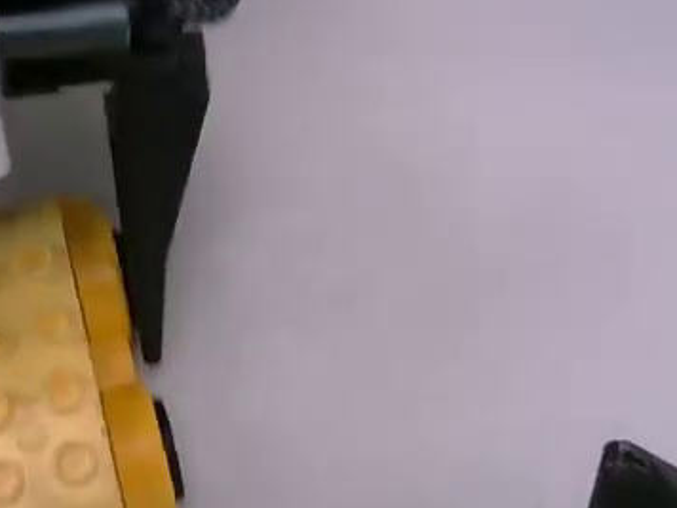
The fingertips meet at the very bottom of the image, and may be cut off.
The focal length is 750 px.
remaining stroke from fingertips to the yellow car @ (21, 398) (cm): 6.0
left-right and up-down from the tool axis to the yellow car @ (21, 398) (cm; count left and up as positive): [+4.9, -3.5]
